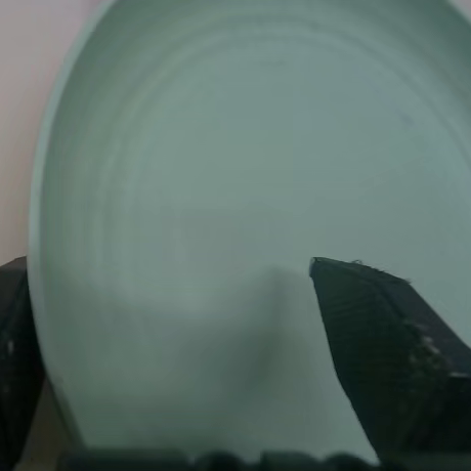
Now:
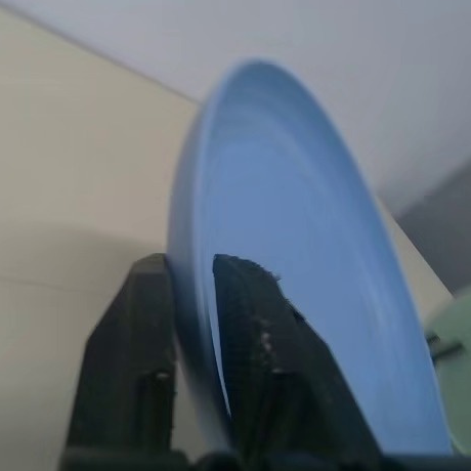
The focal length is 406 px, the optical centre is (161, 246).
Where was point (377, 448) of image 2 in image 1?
on the gripper
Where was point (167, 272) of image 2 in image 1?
on the gripper
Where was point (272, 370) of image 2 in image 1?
on the gripper
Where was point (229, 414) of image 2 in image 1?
on the gripper
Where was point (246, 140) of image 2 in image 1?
out of view
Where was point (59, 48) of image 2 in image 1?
out of view
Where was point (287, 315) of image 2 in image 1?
on the gripper
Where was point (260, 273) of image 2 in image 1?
on the gripper
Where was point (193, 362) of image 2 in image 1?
on the gripper
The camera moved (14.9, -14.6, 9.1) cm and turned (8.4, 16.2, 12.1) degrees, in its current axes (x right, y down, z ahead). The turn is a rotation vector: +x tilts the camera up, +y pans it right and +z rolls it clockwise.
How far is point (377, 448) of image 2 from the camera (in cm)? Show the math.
In image 1: it moves with the camera, so can't triangulate
Depth by eye ≈ 5.8 cm
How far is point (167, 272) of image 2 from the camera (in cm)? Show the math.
In image 1: it moves with the camera, so can't triangulate
Depth by eye ≈ 8.1 cm
